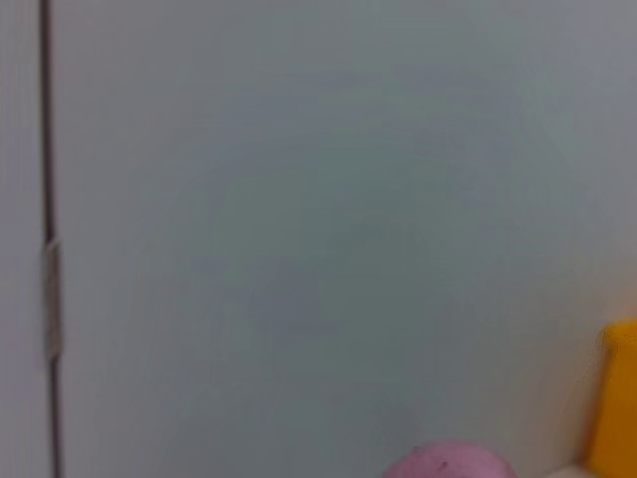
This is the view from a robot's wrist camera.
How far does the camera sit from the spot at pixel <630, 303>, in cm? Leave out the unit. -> 52.9
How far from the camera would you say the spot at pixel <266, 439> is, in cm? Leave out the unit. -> 37.0
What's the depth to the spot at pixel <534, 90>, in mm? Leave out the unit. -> 395
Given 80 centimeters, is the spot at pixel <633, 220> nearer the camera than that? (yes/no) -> yes
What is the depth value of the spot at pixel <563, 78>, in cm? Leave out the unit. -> 40.6
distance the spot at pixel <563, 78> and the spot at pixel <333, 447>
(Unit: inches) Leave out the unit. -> 11.3
